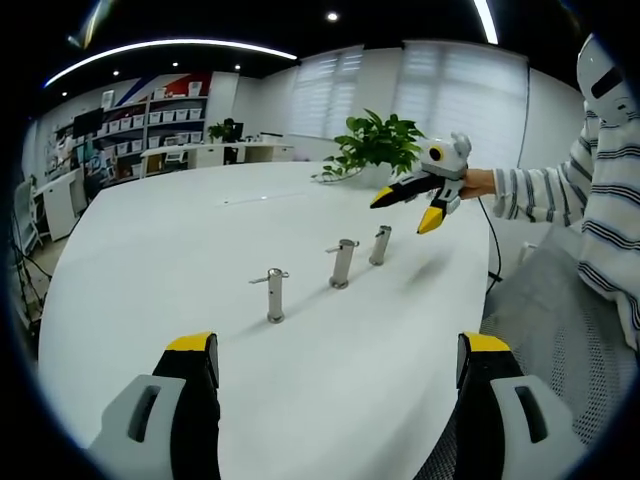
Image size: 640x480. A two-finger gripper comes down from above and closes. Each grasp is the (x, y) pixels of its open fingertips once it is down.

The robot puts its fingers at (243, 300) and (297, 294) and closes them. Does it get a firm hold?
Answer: Yes

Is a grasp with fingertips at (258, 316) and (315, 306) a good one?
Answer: No

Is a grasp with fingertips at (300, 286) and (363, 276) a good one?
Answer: No

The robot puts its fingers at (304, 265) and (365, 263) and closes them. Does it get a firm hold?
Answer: Yes

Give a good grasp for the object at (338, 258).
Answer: [[321, 254], [365, 273]]

